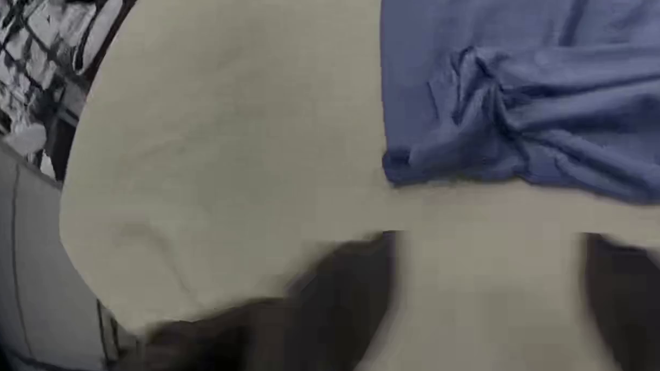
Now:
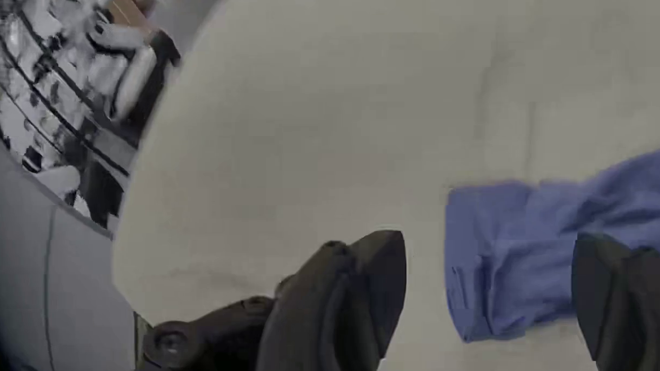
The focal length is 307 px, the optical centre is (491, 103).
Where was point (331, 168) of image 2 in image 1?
[234, 106]
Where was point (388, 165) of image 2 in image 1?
[290, 104]
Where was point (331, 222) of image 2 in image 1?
[225, 170]
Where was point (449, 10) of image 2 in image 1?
out of view
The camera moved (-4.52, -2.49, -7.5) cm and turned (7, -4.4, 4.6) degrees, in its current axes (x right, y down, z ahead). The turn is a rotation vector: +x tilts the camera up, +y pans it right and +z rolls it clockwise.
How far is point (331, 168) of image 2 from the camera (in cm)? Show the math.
Same point in image 1: (234, 106)
Lens distortion: too large to triangulate
Depth ≈ 32.6 cm
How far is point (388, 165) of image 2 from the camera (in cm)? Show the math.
Same point in image 1: (290, 104)
Lens distortion: too large to triangulate
Depth ≈ 32.0 cm
